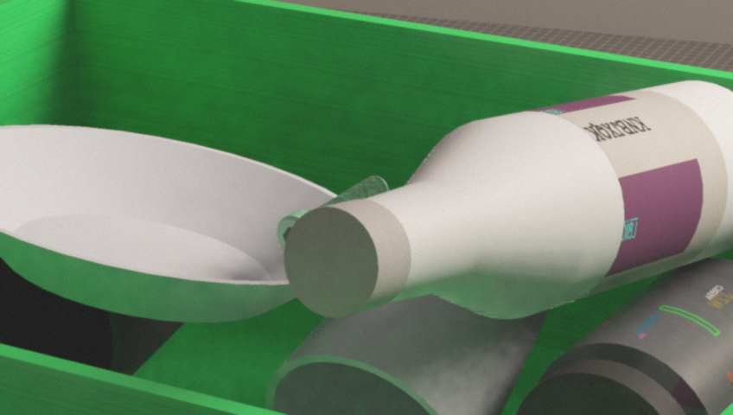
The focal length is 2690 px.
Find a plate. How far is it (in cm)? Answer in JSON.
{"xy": [146, 222], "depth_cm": 92.7}
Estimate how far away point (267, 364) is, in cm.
99.8
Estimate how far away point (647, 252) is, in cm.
82.7
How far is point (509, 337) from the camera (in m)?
0.876
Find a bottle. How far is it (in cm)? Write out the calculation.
Pixel: (533, 208)
Edges: (496, 117), (534, 313)
Apparent span = sqrt((534 - 496)**2 + (313 - 117)**2) = 200 px
Real span ~ 5.9 cm
Depth = focal length * real span / apparent span = 2690 * 5.9 / 200 = 79.4 cm
